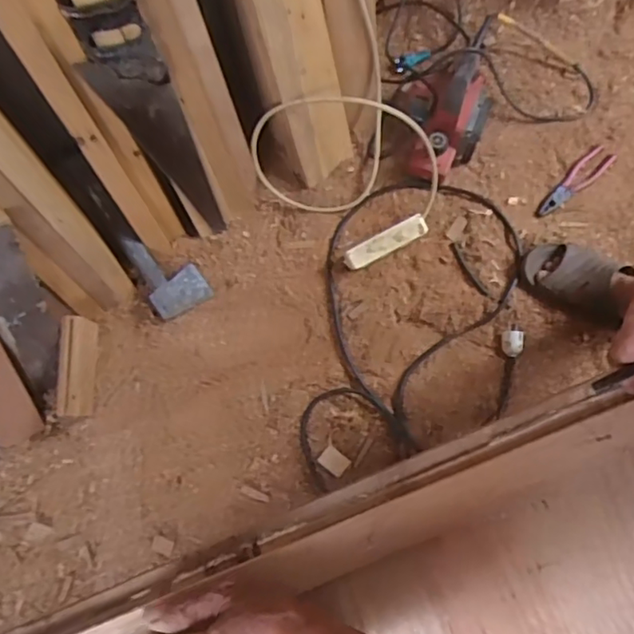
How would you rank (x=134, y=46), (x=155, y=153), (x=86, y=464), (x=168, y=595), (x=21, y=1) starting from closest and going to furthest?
(x=168, y=595), (x=21, y=1), (x=134, y=46), (x=155, y=153), (x=86, y=464)

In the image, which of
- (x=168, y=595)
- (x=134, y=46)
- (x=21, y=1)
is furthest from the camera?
(x=134, y=46)

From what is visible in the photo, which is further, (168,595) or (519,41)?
(519,41)

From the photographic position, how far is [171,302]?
3.611 ft

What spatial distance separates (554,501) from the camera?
0.44 m

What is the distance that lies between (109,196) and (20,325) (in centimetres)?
25.5

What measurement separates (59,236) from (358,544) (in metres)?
0.72

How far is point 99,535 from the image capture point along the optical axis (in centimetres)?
103.3

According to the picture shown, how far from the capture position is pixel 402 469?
17.76 inches

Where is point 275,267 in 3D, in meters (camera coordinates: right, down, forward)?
(-0.081, -0.096, 1.158)

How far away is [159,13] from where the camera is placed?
766mm

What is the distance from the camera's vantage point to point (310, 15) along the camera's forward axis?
3.022 feet

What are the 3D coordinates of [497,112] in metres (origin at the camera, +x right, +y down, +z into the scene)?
(0.368, -0.415, 1.224)

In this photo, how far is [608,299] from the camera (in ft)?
3.51

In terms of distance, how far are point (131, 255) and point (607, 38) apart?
107.6cm

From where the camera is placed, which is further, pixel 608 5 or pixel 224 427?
pixel 608 5

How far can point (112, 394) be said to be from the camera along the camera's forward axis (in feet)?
3.56

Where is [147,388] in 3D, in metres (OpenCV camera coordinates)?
(-0.310, 0.131, 1.086)

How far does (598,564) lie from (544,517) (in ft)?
0.16

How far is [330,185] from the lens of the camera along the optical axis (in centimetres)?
117.2

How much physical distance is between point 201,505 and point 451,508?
0.72 metres

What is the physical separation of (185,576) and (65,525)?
27.92 inches

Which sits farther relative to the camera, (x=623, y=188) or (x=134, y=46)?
(x=623, y=188)
